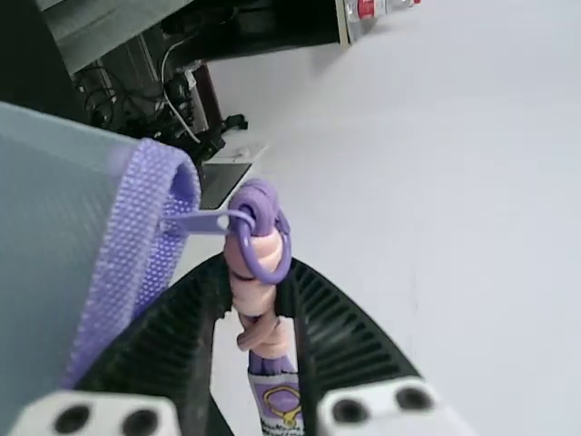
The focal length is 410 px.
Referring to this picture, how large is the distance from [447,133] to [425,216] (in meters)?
0.186

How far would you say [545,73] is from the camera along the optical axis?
74.6cm

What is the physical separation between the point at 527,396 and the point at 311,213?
0.407 m

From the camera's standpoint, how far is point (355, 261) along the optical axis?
2.143 ft

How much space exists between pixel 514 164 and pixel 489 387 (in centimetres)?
35.6

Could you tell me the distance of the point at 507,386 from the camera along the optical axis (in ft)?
1.604

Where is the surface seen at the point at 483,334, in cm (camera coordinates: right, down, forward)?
(25.4, 15.7, 53.2)

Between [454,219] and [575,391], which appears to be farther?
[454,219]

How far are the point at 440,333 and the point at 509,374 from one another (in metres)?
0.090

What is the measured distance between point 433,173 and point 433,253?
15.8cm

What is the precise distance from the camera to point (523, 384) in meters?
0.483

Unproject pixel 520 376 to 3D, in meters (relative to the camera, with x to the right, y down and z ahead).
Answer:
(0.278, 0.194, 0.490)

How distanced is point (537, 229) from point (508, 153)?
152mm

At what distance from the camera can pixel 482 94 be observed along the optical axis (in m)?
0.786

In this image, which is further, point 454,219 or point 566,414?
point 454,219

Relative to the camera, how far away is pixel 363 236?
2.212 feet

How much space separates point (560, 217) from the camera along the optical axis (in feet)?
1.932

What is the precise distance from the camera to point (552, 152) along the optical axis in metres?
0.657

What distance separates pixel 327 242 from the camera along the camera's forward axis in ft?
2.258

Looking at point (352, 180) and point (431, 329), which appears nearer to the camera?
point (431, 329)

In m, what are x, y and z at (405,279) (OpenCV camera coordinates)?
(0.177, 0.098, 0.611)
